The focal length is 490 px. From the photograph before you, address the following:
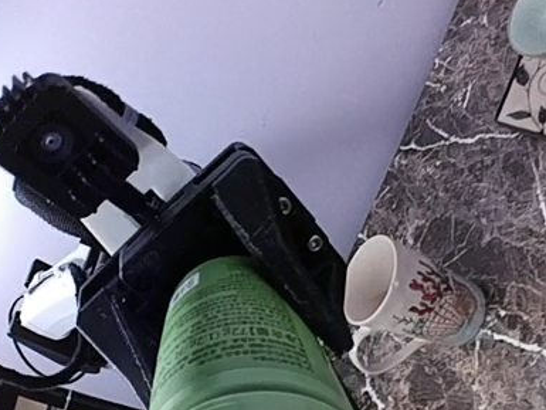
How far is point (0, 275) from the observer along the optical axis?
72.5cm

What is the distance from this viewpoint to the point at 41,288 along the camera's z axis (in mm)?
419

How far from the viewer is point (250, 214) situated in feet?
0.533

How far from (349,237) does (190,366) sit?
768 millimetres

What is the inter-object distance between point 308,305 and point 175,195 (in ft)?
0.303

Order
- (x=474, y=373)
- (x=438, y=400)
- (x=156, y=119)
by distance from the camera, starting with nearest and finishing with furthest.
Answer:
(x=474, y=373) < (x=438, y=400) < (x=156, y=119)

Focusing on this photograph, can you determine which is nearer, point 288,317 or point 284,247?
point 288,317

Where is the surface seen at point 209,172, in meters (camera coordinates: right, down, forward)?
(-0.026, -0.013, 0.199)

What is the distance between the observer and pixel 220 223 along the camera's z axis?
185 mm

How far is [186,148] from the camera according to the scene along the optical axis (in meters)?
0.754

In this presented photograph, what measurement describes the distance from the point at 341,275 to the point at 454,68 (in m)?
0.625

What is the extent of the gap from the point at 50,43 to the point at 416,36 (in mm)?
605

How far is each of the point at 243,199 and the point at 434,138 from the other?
0.592 m

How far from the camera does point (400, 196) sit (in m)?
0.726

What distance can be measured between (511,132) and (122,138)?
0.512 m

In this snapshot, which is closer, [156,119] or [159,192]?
[159,192]

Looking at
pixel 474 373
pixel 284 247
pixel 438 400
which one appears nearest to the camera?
pixel 284 247

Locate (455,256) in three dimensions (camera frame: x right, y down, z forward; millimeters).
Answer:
(222, 59, 560)

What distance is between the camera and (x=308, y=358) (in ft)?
0.340

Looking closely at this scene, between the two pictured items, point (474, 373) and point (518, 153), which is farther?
point (518, 153)

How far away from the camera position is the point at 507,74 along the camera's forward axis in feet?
1.906

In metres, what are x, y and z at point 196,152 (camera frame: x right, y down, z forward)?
(-0.120, -0.083, 0.758)

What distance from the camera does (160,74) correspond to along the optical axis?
28.37 inches
